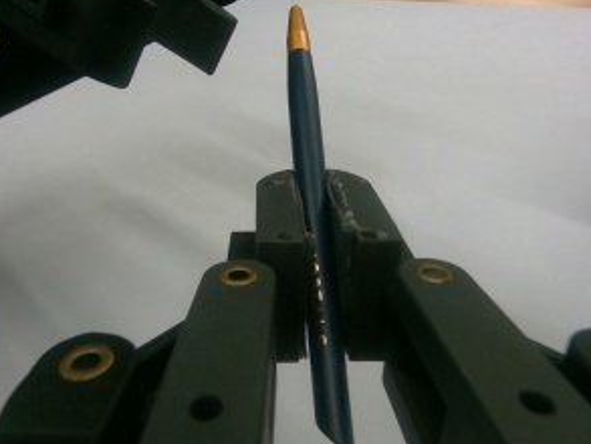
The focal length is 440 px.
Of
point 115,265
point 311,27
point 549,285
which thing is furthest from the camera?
point 311,27

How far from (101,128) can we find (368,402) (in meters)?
0.306

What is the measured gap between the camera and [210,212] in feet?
0.809

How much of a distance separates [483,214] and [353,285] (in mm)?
150

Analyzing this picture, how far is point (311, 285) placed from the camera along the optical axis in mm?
91

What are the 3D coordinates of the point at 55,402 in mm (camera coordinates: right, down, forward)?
(-29, 22, 51)

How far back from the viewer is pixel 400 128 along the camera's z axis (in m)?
0.277

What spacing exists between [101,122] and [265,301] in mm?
345

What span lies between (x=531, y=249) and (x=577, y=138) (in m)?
0.091

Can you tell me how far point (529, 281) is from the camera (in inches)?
6.99

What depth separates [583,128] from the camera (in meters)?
0.245

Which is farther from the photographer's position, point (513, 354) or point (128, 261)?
point (128, 261)

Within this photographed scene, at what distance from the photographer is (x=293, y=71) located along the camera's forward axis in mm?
115

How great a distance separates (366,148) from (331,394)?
20.1 cm

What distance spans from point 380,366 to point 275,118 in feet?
0.675

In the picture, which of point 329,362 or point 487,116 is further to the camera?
point 487,116

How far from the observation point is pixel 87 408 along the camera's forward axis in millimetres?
50

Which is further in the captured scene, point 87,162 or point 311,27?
point 311,27

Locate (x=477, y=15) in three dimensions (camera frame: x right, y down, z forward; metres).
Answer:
(0.160, -0.183, 0.391)

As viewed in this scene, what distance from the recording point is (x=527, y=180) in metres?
0.221

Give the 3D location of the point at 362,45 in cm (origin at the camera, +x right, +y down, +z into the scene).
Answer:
(5.8, -15.5, 38.6)

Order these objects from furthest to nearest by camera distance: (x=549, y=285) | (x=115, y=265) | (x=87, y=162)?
(x=87, y=162)
(x=115, y=265)
(x=549, y=285)

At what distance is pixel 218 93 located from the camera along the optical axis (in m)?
0.363
